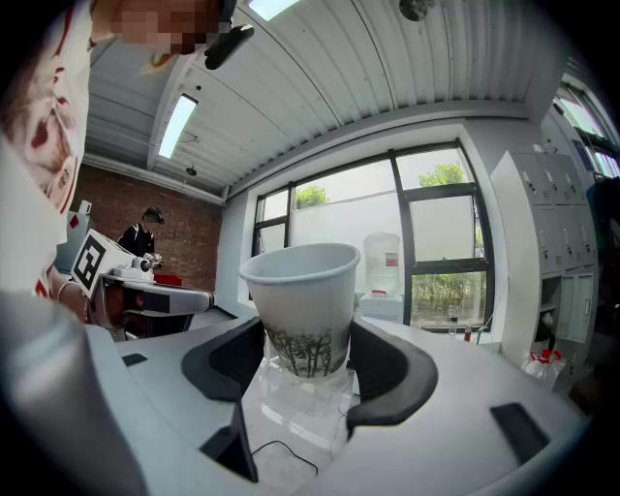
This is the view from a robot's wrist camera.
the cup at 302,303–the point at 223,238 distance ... 11.8 ft.
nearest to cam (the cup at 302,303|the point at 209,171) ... The cup at 302,303.
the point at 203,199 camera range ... 9.2 ft.
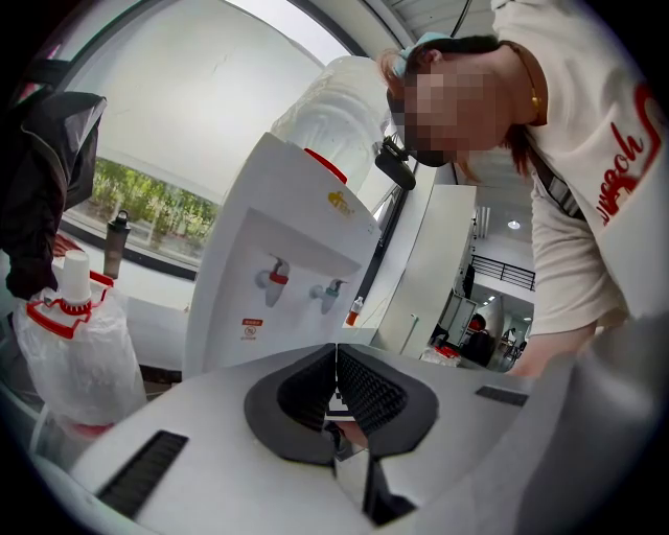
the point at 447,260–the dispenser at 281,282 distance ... 4.2 ft.
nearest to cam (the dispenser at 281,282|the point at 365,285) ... The dispenser at 281,282.
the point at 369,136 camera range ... 1.0 ft.
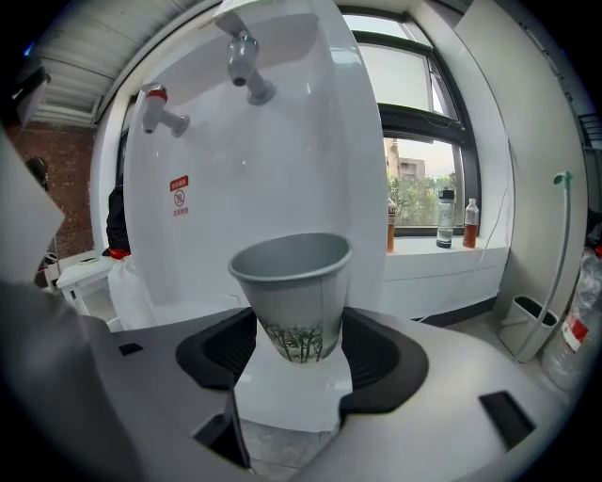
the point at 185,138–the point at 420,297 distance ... 2.5 ft.
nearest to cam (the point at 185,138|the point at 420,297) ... The point at 185,138.
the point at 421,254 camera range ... 1.4 ft.
